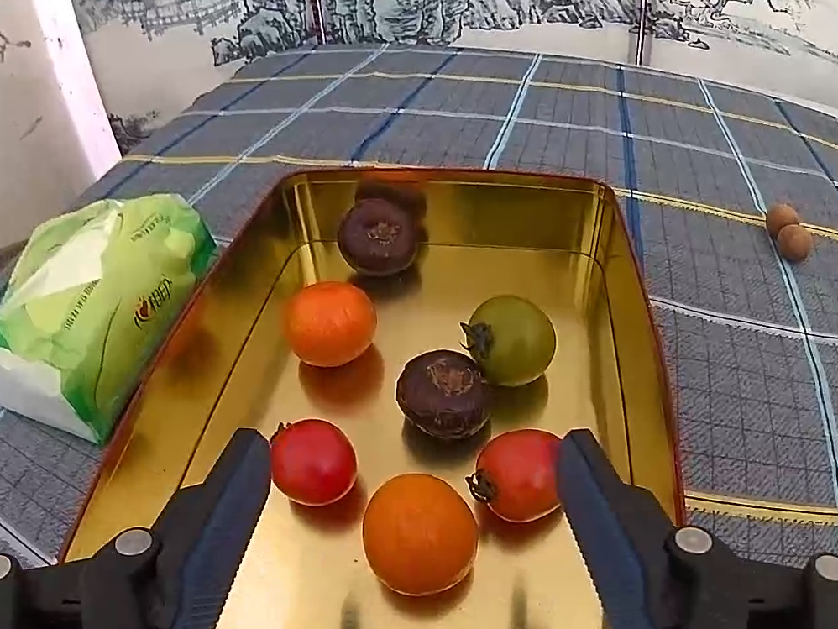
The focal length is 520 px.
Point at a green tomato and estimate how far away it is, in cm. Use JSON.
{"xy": [513, 340], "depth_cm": 19.5}
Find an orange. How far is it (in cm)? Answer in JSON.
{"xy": [419, 533], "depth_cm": 13.9}
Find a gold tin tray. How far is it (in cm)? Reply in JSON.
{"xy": [620, 271], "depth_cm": 21.5}
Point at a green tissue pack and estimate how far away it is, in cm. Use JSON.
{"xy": [91, 305], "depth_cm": 19.1}
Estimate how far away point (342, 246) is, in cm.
26.3
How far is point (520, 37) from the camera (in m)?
0.684
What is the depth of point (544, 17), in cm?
65.6
